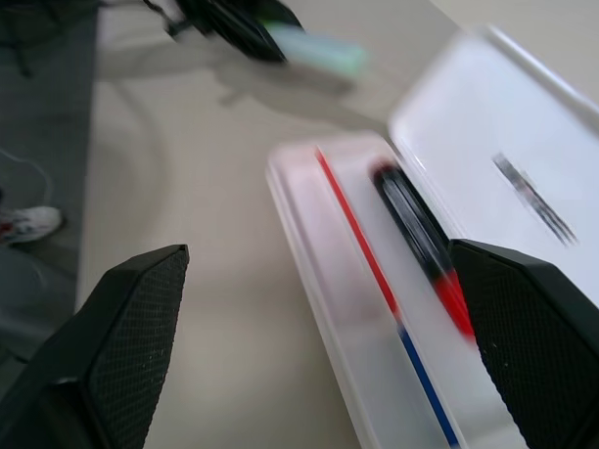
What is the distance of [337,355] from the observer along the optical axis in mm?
183

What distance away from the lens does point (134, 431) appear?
66mm

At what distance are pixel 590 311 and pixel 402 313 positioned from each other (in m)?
0.14

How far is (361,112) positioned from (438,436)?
22.4 cm

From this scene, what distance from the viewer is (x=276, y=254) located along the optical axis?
220 millimetres

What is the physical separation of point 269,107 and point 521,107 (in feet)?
0.57

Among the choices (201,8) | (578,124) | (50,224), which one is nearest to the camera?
(578,124)

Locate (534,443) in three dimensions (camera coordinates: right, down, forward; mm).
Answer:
(42, 39, 69)

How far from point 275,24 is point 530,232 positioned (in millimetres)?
230

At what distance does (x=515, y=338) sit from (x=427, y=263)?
13.9cm

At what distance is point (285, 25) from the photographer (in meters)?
0.30

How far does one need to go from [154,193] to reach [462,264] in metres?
0.20

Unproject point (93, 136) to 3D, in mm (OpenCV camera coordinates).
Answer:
(-152, -65, 278)

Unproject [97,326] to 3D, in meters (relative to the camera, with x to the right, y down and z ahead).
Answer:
(-0.032, 0.016, 0.060)

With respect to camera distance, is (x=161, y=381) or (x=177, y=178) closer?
(x=161, y=381)

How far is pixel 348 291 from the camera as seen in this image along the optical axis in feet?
0.68

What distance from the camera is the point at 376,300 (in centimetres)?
20.3

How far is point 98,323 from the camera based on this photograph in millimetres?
61

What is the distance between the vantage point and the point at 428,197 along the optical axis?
25.2 cm

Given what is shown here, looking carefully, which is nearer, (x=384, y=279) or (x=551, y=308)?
(x=551, y=308)

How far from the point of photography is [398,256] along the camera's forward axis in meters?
0.22

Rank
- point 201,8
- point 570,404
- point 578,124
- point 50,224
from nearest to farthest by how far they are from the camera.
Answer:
point 570,404
point 578,124
point 201,8
point 50,224

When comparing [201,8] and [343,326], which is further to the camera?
[201,8]
